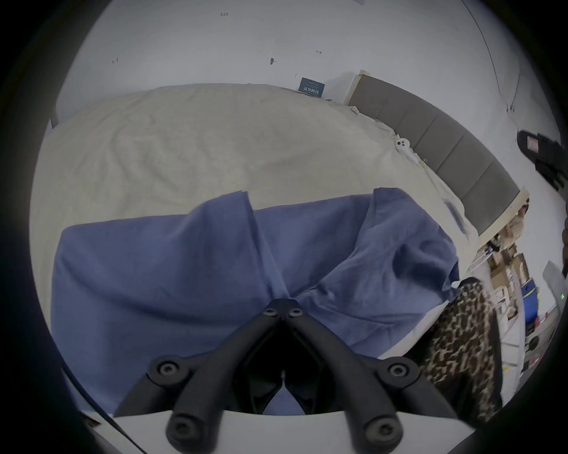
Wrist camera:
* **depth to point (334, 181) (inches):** 9
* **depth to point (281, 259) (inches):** 5
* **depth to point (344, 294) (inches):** 5
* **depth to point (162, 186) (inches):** 6
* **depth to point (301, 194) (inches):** 8
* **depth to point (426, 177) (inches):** 19
